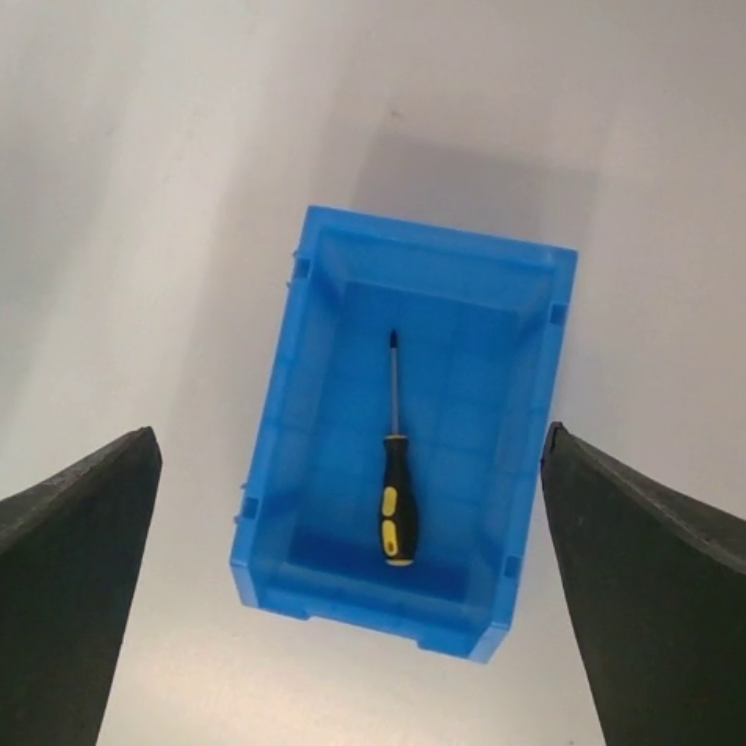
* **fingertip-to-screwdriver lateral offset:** 3.0 cm to the right
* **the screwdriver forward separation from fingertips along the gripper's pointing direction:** 13.9 cm
